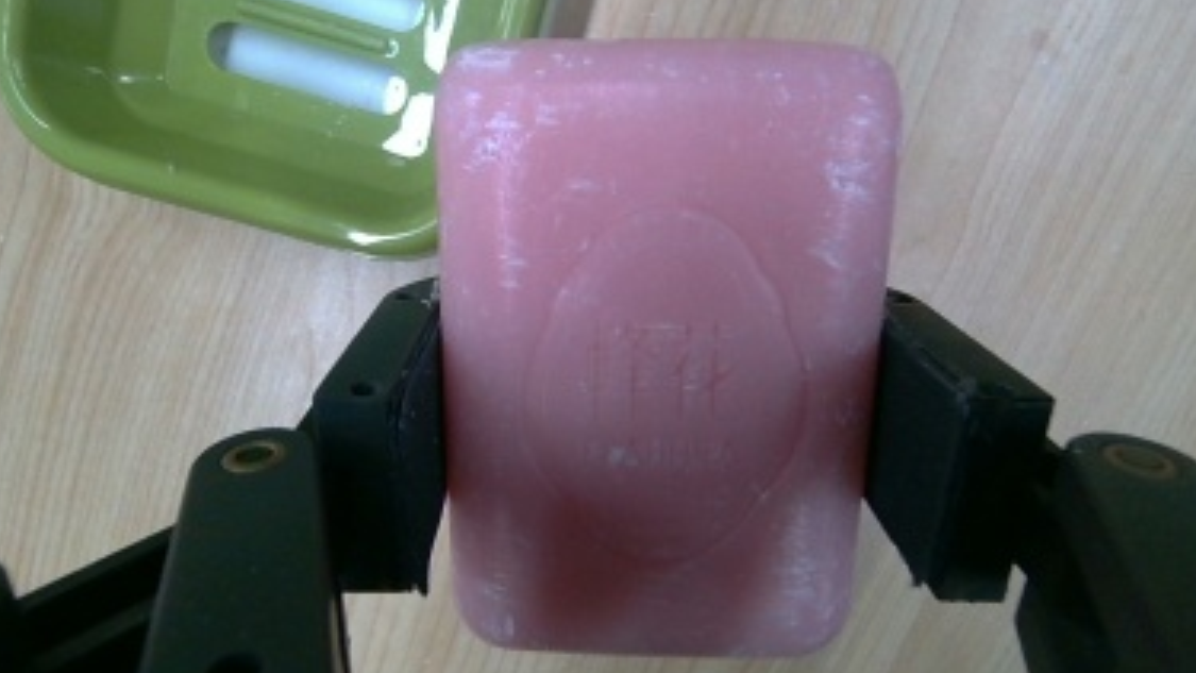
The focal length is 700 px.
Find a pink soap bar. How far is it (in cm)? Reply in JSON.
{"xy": [664, 170], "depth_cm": 7.0}
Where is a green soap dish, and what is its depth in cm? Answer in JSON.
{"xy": [218, 62], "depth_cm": 14.9}
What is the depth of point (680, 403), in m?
0.07
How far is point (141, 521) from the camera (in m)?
0.18
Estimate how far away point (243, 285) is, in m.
0.17
